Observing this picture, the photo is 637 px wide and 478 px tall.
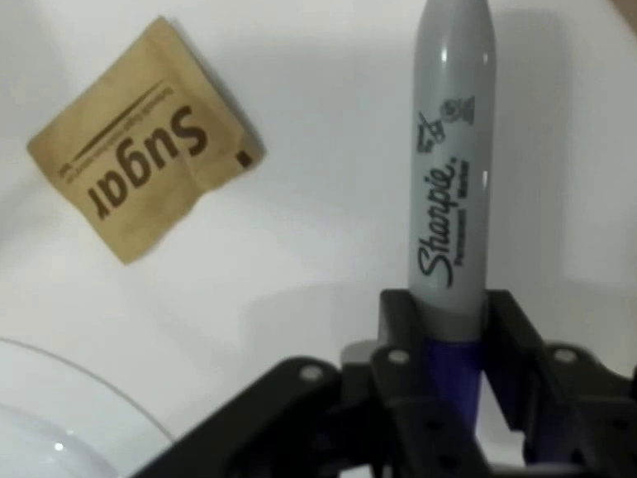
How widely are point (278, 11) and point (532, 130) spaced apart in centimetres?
8.0

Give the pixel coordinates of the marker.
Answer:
(451, 155)

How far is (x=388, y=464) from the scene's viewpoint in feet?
0.34

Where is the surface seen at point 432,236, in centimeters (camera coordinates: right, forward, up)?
(3.0, 15.6, 0.1)

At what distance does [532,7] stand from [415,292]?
0.08 metres

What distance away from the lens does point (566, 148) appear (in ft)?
0.57

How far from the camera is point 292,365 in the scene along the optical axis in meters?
0.12

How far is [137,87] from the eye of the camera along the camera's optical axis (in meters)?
0.18

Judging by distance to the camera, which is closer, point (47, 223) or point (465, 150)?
point (465, 150)

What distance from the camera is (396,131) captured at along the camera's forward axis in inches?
7.08

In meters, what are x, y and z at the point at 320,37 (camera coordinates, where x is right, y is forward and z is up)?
(0.001, 0.174, 0.057)

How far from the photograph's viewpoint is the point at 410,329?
14.1 centimetres

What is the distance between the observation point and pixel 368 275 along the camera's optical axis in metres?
0.20

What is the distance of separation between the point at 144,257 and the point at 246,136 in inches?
2.18

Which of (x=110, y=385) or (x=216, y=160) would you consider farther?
(x=110, y=385)

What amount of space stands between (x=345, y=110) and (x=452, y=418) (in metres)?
0.11

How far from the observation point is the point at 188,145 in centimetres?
18.4

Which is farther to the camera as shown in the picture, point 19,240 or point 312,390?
point 19,240
